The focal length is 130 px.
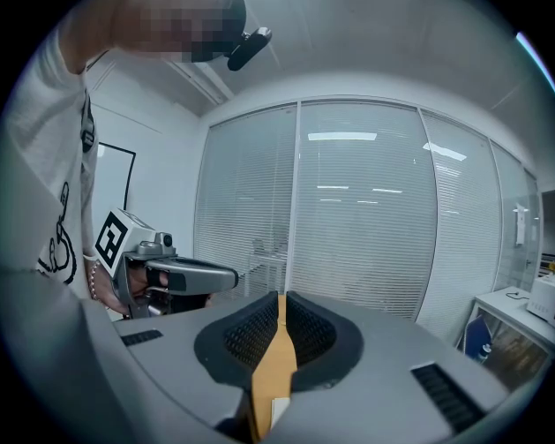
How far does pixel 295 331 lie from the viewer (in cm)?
8.4

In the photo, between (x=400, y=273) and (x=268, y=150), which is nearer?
(x=400, y=273)

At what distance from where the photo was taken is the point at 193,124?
4.726ft

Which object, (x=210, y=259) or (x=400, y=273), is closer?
(x=400, y=273)

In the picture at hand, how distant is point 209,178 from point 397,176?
1.76m

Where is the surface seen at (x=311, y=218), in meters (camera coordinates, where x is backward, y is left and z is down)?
(-0.991, -0.255, -0.027)

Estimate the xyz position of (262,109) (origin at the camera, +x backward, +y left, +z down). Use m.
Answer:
(-1.126, 0.159, -1.150)

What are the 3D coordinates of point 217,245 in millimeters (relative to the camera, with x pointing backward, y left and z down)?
(-1310, 627, 248)

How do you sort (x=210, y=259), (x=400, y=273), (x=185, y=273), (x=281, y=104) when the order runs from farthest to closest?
(x=210, y=259), (x=281, y=104), (x=400, y=273), (x=185, y=273)

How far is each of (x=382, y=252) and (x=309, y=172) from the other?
0.82 m

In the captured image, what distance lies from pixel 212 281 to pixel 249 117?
1.59 meters

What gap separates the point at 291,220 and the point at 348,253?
19.57 inches

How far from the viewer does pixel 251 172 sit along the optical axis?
3.849 ft

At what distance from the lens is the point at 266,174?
1.12 meters

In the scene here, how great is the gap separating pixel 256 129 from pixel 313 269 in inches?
54.70

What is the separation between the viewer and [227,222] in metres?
1.27

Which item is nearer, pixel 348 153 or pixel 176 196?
pixel 348 153

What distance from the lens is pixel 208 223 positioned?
135.6 cm

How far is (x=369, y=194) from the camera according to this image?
2.747 ft

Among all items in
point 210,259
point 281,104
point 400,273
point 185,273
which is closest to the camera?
point 185,273

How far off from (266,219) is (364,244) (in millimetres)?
794

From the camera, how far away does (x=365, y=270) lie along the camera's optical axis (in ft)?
2.74

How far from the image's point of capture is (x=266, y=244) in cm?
112.7
